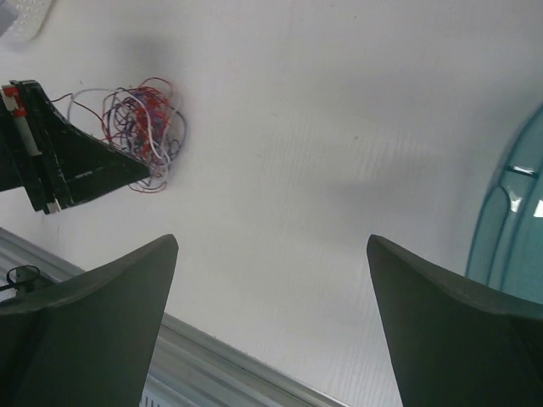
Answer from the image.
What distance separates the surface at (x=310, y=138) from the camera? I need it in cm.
32.2
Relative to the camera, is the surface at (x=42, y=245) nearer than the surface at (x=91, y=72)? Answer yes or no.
no
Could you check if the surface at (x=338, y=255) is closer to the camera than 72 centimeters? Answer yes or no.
yes
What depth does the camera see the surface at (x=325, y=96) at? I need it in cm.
31.1
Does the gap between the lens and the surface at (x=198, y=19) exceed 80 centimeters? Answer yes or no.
no
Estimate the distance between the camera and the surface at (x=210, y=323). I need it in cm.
40.4
